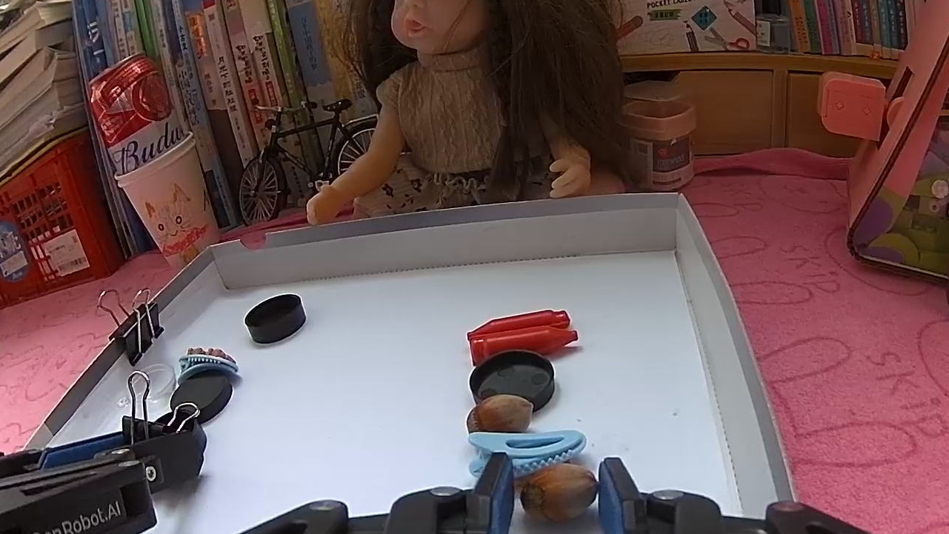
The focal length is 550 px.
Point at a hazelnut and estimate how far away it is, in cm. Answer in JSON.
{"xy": [560, 491], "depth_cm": 15.9}
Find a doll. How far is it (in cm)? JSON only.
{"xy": [481, 78], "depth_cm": 30.8}
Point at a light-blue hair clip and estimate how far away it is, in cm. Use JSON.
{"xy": [527, 445], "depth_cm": 17.9}
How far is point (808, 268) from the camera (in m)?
0.276
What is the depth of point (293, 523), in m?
0.079
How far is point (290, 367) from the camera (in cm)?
24.5
